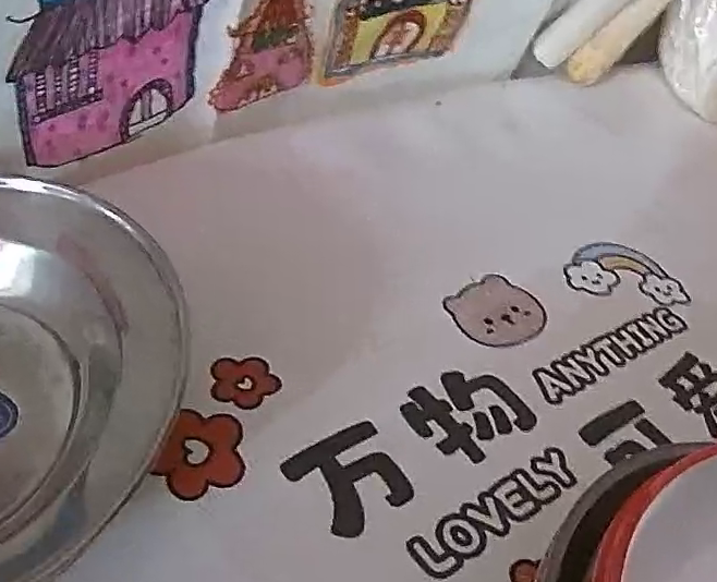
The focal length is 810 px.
### depth check: the spot at pixel 491,520 vs the spot at pixel 607,275, which is farther
The farther one is the spot at pixel 607,275.

### Can you tell how far the spot at pixel 340,269 is from the camera (centimetres)? Roughly is fine.
Around 30 centimetres.

### Looking at this photo, what's the depth of the spot at pixel 627,343 (centimetres)? Roughly is fine.
About 30 centimetres from the camera.

